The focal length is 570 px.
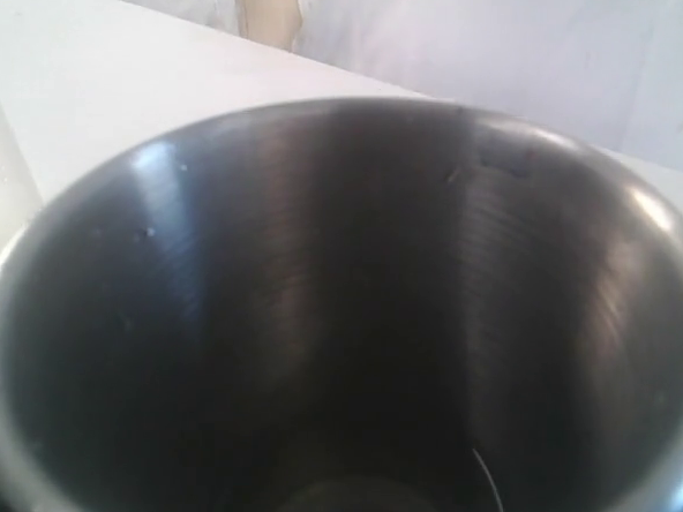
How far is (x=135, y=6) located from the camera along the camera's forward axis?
67.0 cm

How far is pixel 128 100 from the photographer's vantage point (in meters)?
0.47

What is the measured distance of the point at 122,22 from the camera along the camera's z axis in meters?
0.63

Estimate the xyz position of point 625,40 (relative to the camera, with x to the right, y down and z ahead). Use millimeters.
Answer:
(186, -141, 371)

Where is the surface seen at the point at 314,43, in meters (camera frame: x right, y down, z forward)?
(-0.027, -0.210, 0.556)

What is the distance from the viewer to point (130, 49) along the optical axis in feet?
1.84

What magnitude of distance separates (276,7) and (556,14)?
29.0 centimetres

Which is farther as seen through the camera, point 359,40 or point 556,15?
point 359,40

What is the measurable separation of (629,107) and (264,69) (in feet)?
0.98

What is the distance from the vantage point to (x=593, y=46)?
1.266 ft

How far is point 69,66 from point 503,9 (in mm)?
390

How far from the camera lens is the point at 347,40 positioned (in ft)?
1.73

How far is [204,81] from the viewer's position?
493 mm

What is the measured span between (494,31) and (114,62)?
0.34m

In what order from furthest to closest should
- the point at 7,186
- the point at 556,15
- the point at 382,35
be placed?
the point at 382,35
the point at 556,15
the point at 7,186

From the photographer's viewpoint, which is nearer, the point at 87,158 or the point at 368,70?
the point at 87,158

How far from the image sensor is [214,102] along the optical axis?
1.507 feet

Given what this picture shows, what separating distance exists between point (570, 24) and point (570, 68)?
1.17 inches

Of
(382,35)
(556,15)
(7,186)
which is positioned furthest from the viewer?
(382,35)

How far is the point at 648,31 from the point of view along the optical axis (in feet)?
1.18

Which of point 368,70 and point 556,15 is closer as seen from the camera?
point 556,15

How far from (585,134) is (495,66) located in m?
0.09

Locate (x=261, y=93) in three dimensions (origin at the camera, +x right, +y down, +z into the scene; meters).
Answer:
(-0.066, -0.134, 0.467)
